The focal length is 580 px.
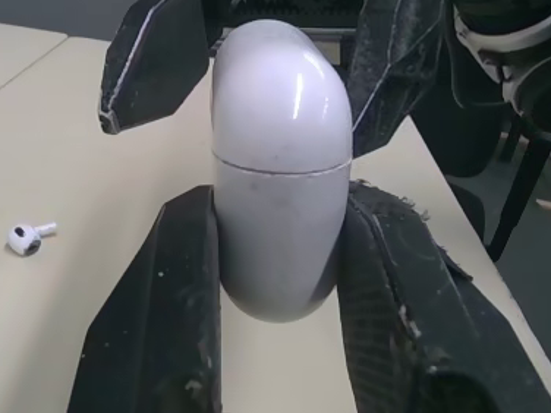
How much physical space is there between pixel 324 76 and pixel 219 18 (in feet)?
0.295

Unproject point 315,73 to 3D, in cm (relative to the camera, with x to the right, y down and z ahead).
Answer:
(0.5, -1.9, 8.0)

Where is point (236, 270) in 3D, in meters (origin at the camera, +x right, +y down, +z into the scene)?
(-0.006, 0.009, 0.085)

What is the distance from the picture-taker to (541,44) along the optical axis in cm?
27.7

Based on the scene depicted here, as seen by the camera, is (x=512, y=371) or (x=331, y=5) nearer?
(x=512, y=371)

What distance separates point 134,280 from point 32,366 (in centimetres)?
18.7

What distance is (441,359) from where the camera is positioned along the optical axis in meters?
0.062

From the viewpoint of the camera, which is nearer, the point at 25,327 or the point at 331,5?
the point at 331,5

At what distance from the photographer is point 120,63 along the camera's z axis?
11.5cm

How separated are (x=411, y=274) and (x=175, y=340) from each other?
0.028m

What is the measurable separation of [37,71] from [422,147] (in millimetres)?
343

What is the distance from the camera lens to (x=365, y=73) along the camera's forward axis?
0.106m

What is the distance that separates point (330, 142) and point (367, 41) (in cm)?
4.6

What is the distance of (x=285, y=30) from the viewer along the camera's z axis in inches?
3.48

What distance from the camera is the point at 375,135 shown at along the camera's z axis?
0.335 ft

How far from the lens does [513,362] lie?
0.213 feet

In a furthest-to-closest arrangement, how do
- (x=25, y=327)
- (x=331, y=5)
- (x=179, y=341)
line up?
(x=25, y=327)
(x=331, y=5)
(x=179, y=341)

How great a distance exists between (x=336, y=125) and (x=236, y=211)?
18mm

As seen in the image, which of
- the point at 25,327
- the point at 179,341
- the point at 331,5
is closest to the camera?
the point at 179,341

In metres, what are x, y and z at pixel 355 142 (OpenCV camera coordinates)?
(0.013, -0.011, 0.098)

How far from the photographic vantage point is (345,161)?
8.2 cm

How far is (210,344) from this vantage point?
64mm

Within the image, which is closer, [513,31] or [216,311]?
[216,311]
